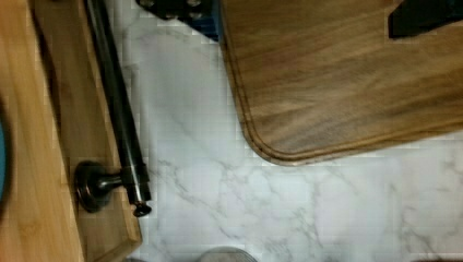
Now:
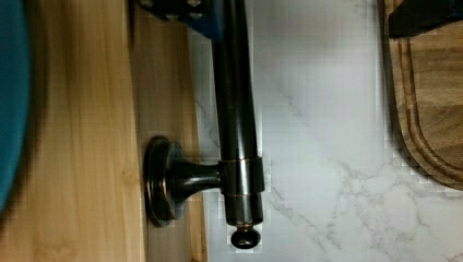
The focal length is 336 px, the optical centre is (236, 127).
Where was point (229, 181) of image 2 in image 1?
[126, 179]
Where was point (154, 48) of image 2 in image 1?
[78, 110]
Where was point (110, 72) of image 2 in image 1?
[47, 131]
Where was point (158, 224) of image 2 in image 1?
[90, 211]
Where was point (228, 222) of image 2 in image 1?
[130, 203]
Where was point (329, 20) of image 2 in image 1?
[198, 71]
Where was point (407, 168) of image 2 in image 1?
[259, 158]
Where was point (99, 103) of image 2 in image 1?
[43, 147]
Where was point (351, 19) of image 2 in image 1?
[211, 69]
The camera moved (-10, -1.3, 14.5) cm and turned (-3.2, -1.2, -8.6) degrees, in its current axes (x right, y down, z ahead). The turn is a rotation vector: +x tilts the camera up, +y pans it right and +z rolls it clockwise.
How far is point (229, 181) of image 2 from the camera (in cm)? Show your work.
Same point in image 1: (126, 179)
Lens distortion: small
Without the rotation = (126, 179) rotated by (3.2, 1.2, 8.6) degrees = (129, 143)
Disparity in x = 129 - 229 = -100 px
Pixels from centre = 129 - 236 = -107 px
Depth = (focal length * move right - pixels from centre * move ahead) / disparity = (336 * (-10) - (-107) * 14.5) / (-100) = (-3360 - (-1551.5)) / (-100) = -1808.5 / (-100) = 18.1 cm
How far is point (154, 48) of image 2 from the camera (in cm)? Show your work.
Same point in image 1: (78, 110)
Lens distortion: small
Without the rotation = (78, 110) rotated by (3.2, 1.2, 8.6) degrees = (91, 69)
Disparity in x = 91 - 154 = -63 px
Pixels from centre = 91 - 236 = -145 px
Depth = (focal length * move right - pixels from centre * move ahead) / disparity = (336 * (-10) - (-145) * 14.5) / (-63) = (-3360 - (-2102.5)) / (-63) = -1257.5 / (-63) = 20.0 cm
